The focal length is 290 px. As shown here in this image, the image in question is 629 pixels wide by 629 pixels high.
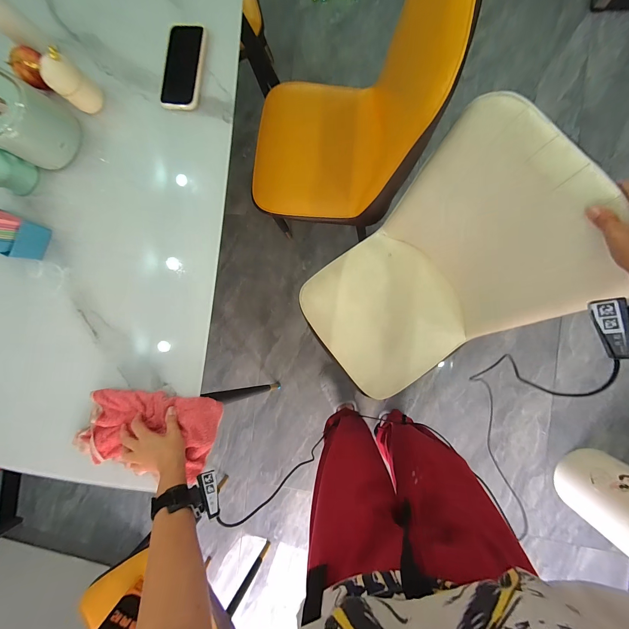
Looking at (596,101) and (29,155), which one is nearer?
(29,155)

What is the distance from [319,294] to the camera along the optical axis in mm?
834

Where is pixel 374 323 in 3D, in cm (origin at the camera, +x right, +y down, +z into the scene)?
(16.6, 2.4, 79.5)

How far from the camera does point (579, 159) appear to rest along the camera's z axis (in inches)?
13.93

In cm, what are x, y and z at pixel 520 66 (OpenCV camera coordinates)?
(80.9, -97.7, 113.9)

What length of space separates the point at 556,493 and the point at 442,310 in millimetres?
976

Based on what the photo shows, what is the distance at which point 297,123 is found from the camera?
868 millimetres

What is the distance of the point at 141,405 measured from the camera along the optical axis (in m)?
0.555

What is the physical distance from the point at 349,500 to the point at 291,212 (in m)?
0.722

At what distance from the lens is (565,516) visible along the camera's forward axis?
111.2 cm

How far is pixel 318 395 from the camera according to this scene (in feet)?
4.107

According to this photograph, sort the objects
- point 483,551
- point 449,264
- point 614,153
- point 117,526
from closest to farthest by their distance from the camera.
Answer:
point 483,551 < point 449,264 < point 614,153 < point 117,526

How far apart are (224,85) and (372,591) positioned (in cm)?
85.4

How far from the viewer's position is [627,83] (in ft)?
3.460

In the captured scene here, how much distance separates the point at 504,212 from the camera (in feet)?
1.565

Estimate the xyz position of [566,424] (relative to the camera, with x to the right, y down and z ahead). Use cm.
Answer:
(97.8, 42.9, 112.5)

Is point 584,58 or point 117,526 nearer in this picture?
point 584,58

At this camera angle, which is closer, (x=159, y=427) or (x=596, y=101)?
(x=159, y=427)

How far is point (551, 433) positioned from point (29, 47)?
1874mm

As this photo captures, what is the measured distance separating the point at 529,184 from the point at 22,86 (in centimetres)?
85.1

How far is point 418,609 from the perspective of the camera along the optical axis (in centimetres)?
27.4

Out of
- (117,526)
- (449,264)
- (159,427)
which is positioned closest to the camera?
(159,427)

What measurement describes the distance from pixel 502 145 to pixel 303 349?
1011mm
